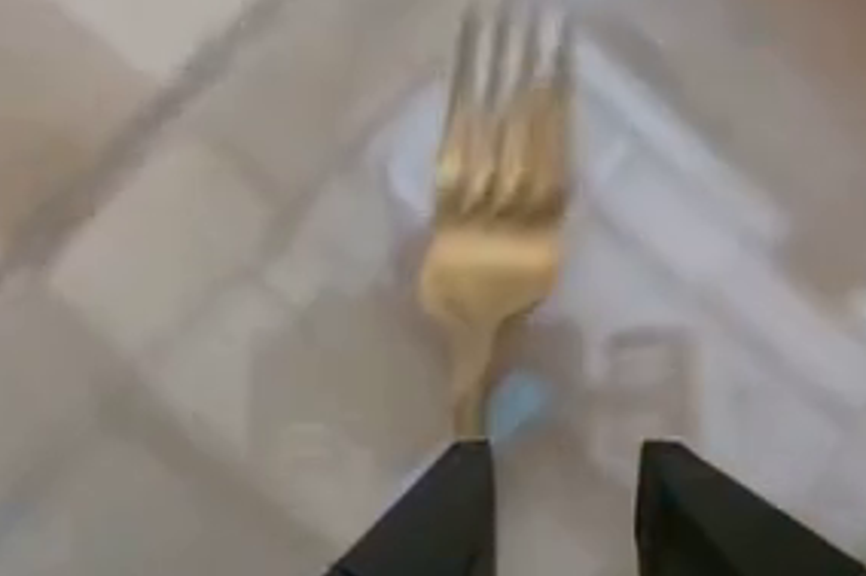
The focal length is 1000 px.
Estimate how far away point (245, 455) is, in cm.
21.4
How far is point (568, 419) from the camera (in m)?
0.215
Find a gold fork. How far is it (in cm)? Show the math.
Location: (501, 205)
Endpoints: (434, 209), (563, 229)
Span in pixels = √((563 − 434)² + (229 − 209)²) = 131 px
Physical span ≈ 2.7 cm
Distance from the camera = focal length × physical span ÷ span in pixels = 1000 × 2.7 ÷ 131 = 20.6 cm
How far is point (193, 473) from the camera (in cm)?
21.4
